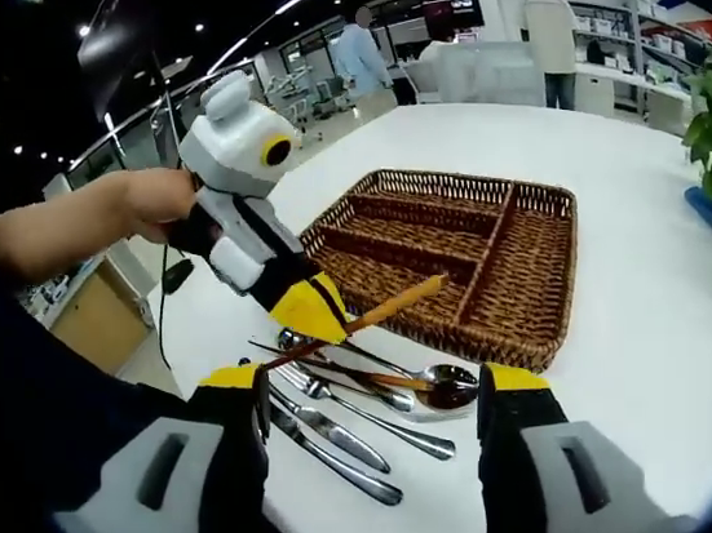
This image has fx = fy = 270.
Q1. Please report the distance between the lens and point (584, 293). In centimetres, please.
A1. about 22.7 centimetres

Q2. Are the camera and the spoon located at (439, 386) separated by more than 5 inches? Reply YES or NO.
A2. YES

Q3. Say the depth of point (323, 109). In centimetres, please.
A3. about 453.8 centimetres

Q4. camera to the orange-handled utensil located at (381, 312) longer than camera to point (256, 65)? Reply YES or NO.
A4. NO

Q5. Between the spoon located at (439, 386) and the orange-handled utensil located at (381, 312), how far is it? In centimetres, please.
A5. about 10.2 centimetres

